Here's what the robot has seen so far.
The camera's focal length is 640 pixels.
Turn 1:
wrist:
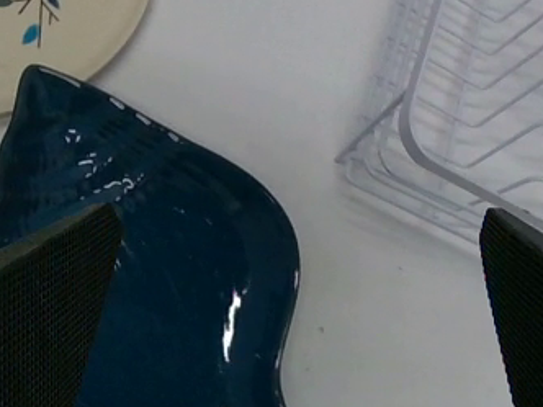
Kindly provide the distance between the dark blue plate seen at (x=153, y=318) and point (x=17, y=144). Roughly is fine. 10 cm
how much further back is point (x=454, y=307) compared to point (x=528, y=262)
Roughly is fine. 28 cm
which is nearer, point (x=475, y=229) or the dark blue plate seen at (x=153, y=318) the dark blue plate seen at (x=153, y=318)
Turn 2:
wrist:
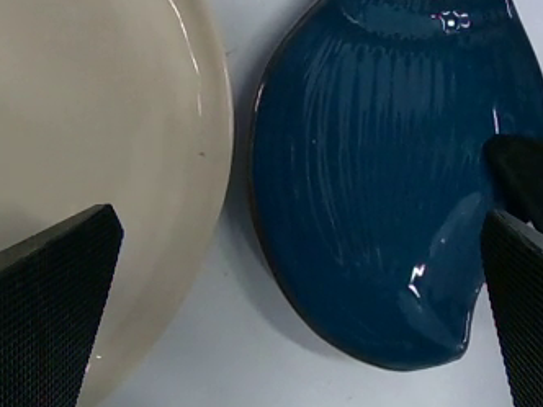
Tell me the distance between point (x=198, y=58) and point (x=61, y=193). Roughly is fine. 7 cm
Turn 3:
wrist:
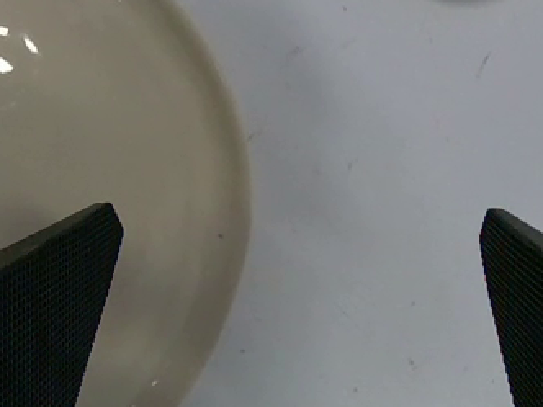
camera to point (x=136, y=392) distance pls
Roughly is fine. 24 cm
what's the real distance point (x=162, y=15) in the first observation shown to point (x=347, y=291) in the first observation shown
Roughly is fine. 19 cm
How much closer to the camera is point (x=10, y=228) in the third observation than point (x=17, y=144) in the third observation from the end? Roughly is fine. 9 cm
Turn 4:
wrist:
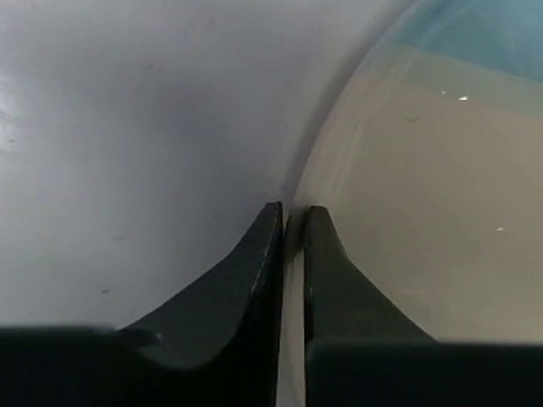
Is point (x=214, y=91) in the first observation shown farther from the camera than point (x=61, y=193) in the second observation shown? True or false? true
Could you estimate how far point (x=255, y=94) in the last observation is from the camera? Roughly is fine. 14 cm
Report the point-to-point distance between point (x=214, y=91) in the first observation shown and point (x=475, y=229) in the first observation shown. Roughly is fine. 19 cm
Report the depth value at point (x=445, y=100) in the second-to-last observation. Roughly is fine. 30 cm
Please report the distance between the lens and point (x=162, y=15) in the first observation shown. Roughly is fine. 37 cm
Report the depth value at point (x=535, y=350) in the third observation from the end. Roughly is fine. 11 cm
